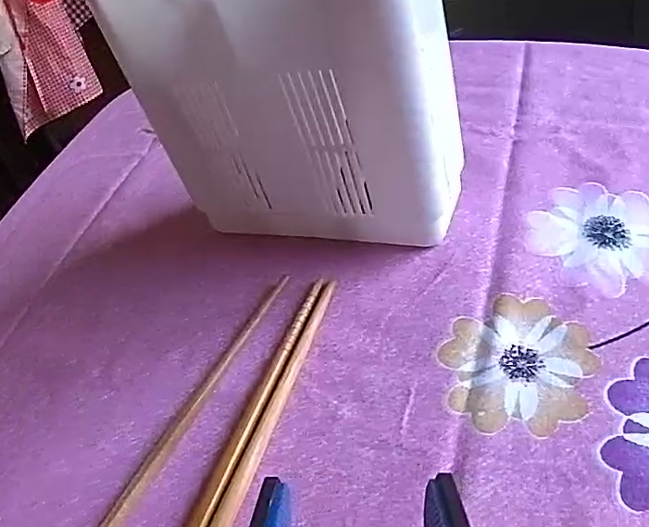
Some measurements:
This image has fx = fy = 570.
> Less than 0.1 metres from the camera: is that where point x=328, y=135 is?
Nope
> which one is more distant point x=112, y=184 or point x=225, y=63
My answer is point x=112, y=184.
> If I'm looking through this camera, how far away is point x=434, y=89?
Estimated at 0.217 metres.
